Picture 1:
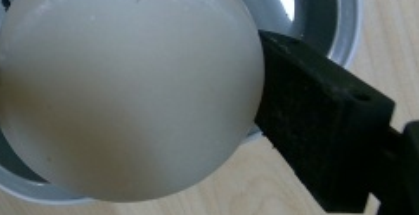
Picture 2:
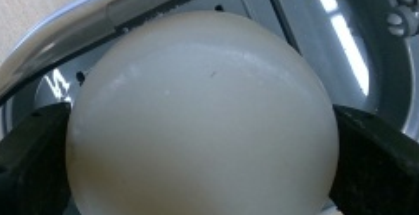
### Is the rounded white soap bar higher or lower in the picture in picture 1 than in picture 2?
higher

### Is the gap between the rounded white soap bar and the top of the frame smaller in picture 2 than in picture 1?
no

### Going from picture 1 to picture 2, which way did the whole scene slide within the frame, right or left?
right

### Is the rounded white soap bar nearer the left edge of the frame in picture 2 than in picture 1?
no

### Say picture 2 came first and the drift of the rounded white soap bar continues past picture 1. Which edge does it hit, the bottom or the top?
the top

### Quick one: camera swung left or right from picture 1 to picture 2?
left

